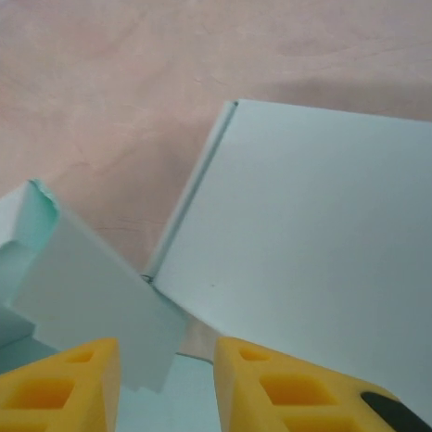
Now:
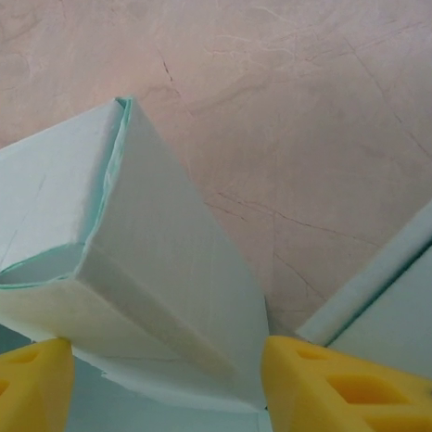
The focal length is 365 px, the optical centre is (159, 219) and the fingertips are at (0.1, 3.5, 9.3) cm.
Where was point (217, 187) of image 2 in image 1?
[118, 216]
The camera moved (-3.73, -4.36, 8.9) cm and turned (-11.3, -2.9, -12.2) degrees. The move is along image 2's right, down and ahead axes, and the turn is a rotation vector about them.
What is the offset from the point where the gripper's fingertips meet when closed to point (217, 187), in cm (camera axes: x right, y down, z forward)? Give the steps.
In image 1: (118, 216)
Lens distortion: small
Corrected for the turn = (118, 216) rotated by (11.3, 2.9, 12.2) degrees = (145, 137)
Shift in x = 145 − 217 = -72 px
Pixels from centre = 145 − 159 = -14 px
Depth = (focal length × move right − pixels from centre × move ahead) ÷ shift = (365 × (-3.73) − (-14) × 8.9) ÷ (-72) = (-1361.45 − (-124.6)) ÷ (-72) = -1236.85 ÷ (-72) = 17.2 cm
Right of the camera = (x − centre x) × depth ÷ focal length = (217 − 159) × 17.2 ÷ 365 = 2.7 cm
Down from the camera = (y − centre y) × depth ÷ focal length = (187 − 219) × 17.2 ÷ 365 = -1.5 cm
From the fingertips = (right, down, depth) − fingertips = (2.7, -1.5, 17.2) − (0.1, 3.5, 9.3) = (2.6, -5.0, 7.9) cm
Between the fingers? no
